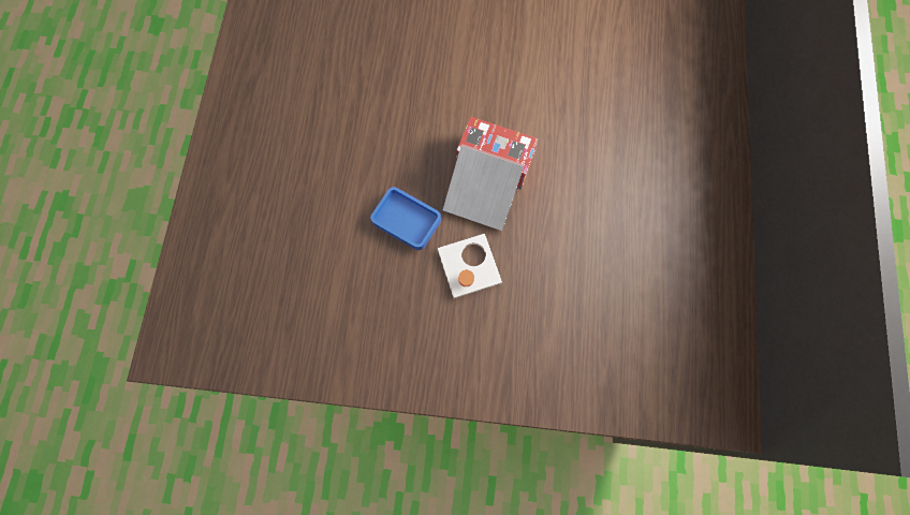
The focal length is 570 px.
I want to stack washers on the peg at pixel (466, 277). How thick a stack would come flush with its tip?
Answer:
Approx. 1.5 centimetres.
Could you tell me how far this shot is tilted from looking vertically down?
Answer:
Approx. 16 degrees.
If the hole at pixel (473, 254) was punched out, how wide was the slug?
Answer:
Approx. 4.6 centimetres.
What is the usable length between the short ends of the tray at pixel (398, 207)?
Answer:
Approx. 10.2 centimetres.
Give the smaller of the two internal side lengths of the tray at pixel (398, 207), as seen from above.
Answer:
Approx. 7.0 centimetres.
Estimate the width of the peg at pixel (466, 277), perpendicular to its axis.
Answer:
Approx. 2.9 centimetres.
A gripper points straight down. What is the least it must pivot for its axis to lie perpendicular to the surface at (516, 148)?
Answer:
Approx. 0 degrees.
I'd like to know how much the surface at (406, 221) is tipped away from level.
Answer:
Approx. 0 degrees.
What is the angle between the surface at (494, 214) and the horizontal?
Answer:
Approx. 40 degrees.
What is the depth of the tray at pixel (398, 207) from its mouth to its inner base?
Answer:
Approx. 1.5 centimetres.
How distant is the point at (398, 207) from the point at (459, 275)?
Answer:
Approx. 18.0 centimetres.
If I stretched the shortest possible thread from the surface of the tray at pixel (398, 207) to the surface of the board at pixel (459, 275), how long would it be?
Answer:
Approx. 2.4 centimetres.
